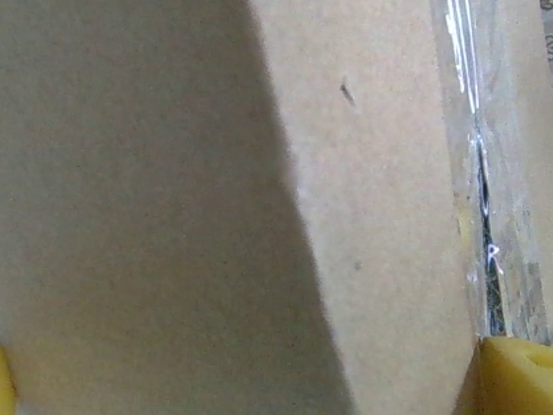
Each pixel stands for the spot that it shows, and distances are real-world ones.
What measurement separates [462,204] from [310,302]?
4.0 centimetres

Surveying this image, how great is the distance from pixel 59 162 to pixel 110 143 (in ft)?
0.034

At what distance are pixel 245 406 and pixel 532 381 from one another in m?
0.045

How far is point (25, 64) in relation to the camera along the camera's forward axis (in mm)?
58

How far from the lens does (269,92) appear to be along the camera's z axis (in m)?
0.045

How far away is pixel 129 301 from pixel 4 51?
35 mm

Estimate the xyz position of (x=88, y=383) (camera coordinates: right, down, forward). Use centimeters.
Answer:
(-2.8, 2.7, 7.6)

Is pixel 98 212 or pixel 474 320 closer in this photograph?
pixel 98 212

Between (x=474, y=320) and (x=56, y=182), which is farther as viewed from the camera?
(x=474, y=320)

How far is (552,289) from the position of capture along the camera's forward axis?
0.407 feet

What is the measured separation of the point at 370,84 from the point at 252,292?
2.6 centimetres

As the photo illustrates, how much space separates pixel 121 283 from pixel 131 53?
0.096ft

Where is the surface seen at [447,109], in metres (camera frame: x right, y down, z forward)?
(0.025, -0.015, 0.078)

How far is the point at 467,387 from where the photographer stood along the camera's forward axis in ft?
0.260

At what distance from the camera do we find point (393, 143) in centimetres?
6.3

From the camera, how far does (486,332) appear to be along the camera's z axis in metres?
0.089

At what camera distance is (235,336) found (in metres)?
0.058

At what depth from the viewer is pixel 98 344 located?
7.1 cm

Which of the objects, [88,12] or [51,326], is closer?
[88,12]

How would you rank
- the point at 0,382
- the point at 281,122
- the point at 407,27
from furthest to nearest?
the point at 0,382 > the point at 407,27 > the point at 281,122

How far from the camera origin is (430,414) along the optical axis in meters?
0.068

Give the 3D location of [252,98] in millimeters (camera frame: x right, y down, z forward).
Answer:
(-2, -10, 45)

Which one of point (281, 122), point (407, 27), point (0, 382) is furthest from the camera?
point (0, 382)
